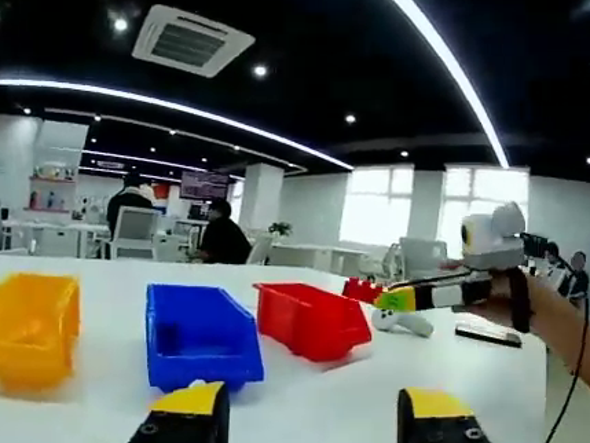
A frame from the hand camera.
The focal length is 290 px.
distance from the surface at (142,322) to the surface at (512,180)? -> 193 inches.
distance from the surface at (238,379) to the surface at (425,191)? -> 196 inches.
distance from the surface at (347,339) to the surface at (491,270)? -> 9 inches.
